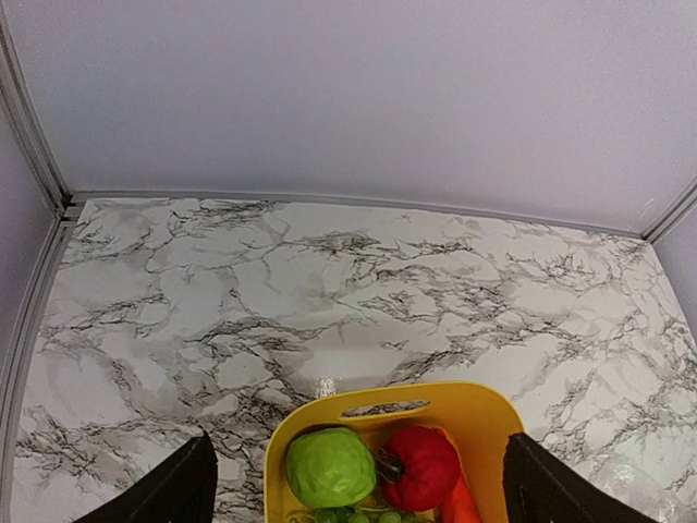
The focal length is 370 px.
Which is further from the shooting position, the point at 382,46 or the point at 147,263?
the point at 147,263

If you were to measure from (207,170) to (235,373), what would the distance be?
11.25 inches

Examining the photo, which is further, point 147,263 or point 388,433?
point 147,263

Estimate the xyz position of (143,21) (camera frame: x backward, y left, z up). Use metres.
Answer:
(-0.291, 0.231, 0.269)

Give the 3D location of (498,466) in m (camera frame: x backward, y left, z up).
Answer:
(-0.283, -0.129, -0.179)

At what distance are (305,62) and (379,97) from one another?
0.100 metres

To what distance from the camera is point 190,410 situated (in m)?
0.329

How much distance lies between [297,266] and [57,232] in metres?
0.367

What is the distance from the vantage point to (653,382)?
45.1 cm

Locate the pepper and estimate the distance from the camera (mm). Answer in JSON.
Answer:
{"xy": [423, 469], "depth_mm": 272}

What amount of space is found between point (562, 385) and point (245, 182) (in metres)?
0.523

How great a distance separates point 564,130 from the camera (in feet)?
1.512

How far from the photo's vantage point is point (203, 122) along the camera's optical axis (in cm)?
41.5

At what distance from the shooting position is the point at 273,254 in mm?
453

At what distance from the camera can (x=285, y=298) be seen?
0.422 meters

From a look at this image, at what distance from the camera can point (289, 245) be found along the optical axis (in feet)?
1.524

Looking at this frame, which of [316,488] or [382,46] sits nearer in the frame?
[316,488]

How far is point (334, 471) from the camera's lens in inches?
10.11
